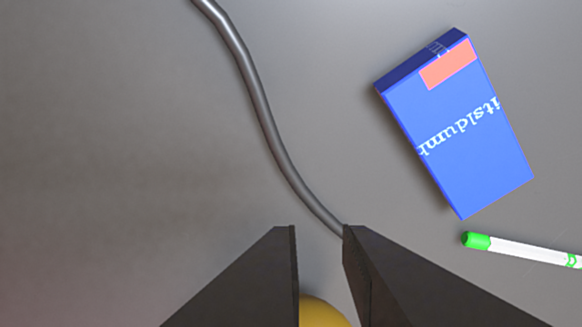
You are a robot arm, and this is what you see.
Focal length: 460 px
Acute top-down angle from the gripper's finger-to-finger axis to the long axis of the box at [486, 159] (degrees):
55
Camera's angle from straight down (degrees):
32
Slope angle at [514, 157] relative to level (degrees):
0
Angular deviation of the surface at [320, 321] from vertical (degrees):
0
